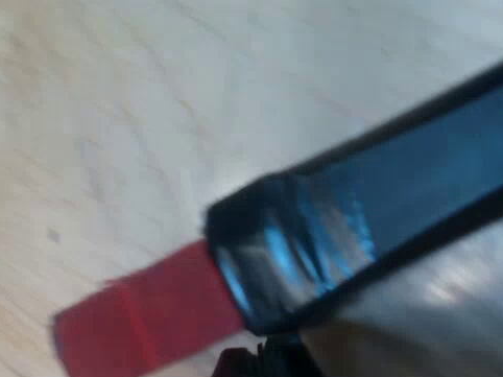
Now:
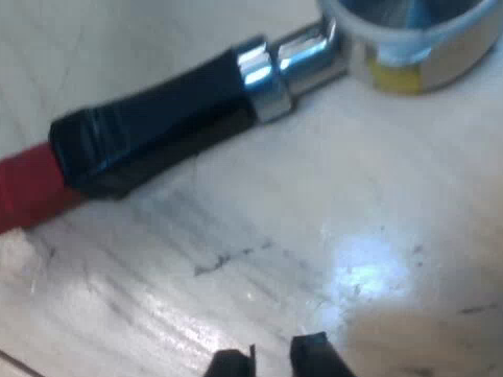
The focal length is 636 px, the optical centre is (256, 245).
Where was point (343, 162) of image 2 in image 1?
out of view
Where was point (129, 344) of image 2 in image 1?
out of view
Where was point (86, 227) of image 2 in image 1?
hidden
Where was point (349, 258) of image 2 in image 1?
out of view
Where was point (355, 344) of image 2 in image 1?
out of view
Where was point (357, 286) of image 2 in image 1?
out of view
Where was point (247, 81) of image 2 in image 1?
out of view
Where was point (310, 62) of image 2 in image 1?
out of view
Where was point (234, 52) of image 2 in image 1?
out of view
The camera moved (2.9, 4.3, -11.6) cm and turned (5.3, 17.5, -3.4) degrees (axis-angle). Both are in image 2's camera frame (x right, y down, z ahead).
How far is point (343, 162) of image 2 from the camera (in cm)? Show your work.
Same point in image 1: out of view, so can't triangulate
Depth by eye: about 22.2 cm
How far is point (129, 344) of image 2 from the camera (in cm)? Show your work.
Same point in image 1: out of view, so can't triangulate
Depth by eye: about 24.1 cm
